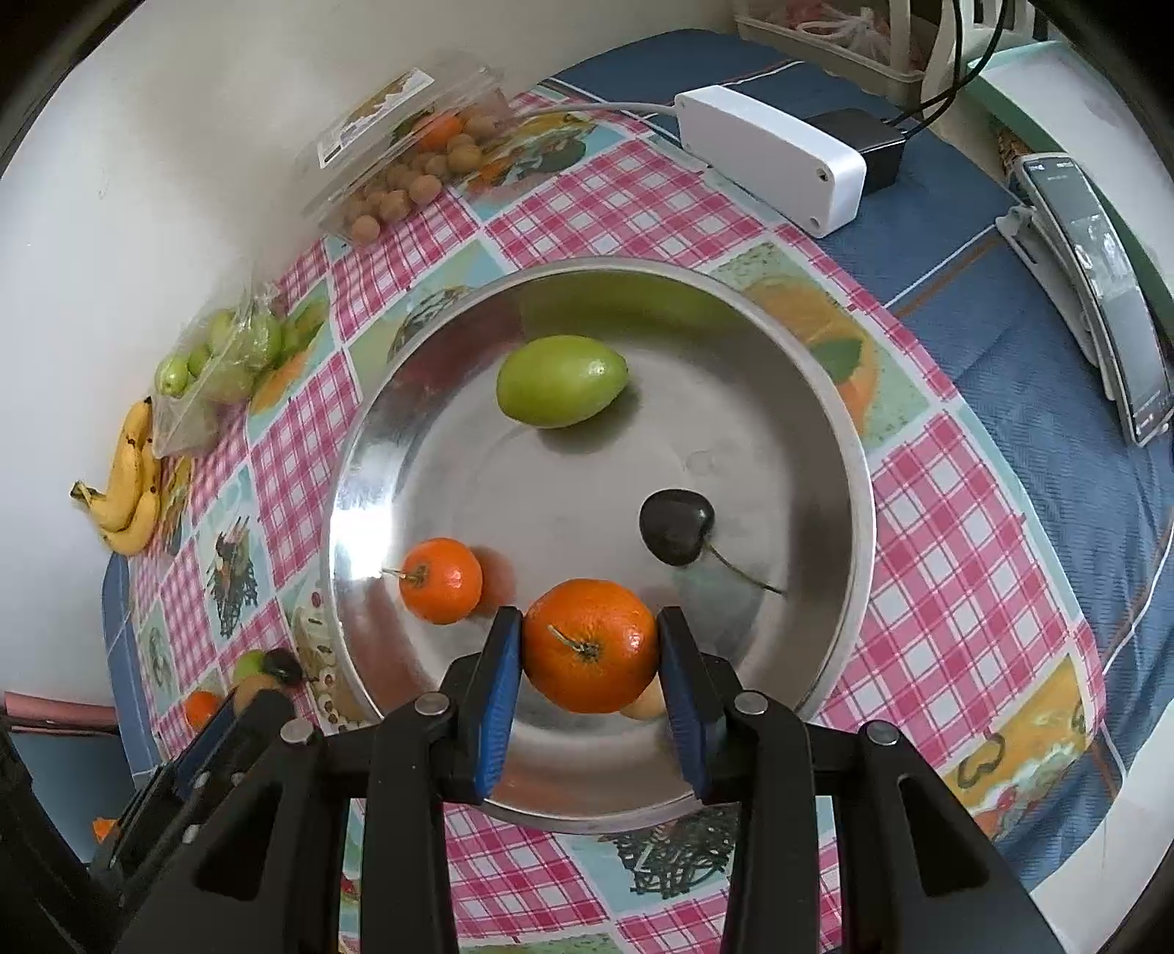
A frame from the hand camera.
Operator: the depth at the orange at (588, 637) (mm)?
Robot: 107 mm
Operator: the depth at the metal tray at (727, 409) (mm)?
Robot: 177 mm
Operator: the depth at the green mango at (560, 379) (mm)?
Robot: 172 mm
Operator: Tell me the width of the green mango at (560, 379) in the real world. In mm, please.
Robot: 38 mm
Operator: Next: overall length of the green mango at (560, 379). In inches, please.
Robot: 2.1 in
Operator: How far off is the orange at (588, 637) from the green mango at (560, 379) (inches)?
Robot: 4.1 in
